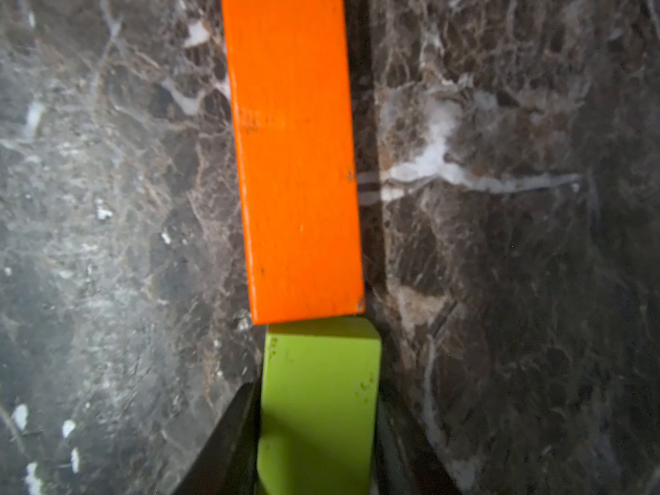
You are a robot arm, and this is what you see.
(1) Forward gap along the gripper's axis between gripper tips and the orange block seen at (291, 120)?
Solution: 1.7 cm.
(2) In the wrist camera image, what side-to-side and up-down translation aligns the tool tip with the orange block seen at (291, 120)?
A: left 0.6 cm; down 7.0 cm
B: left 0.6 cm; up 7.0 cm
Solution: B
